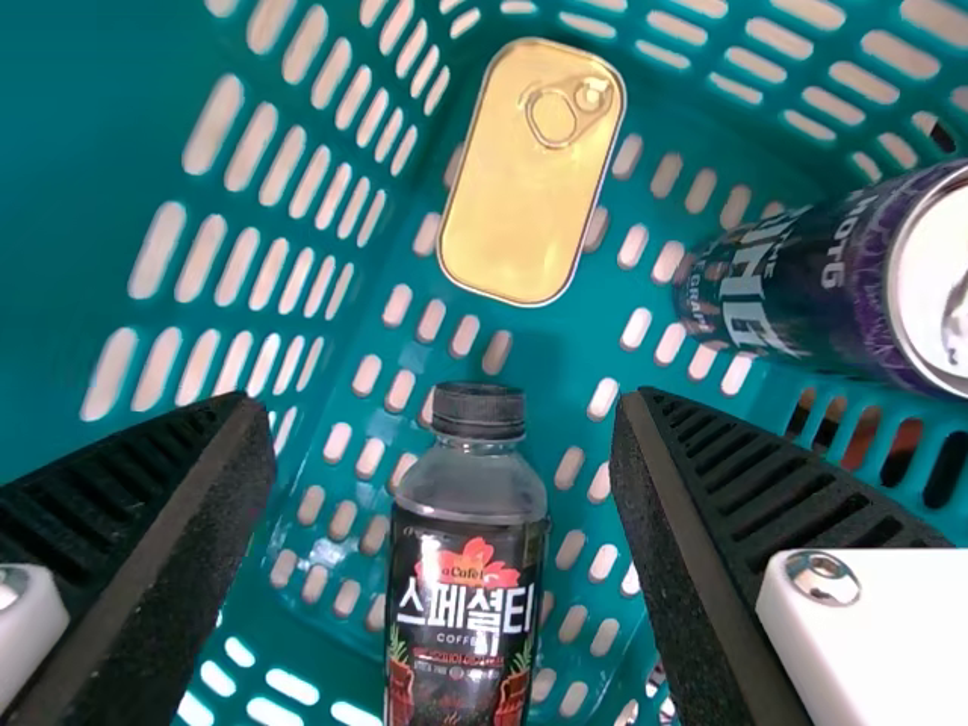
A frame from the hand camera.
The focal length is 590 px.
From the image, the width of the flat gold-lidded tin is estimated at 5 cm.
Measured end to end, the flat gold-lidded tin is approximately 10 cm.
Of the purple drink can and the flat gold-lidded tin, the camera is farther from the flat gold-lidded tin.
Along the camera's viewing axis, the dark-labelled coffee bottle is 22 cm out.
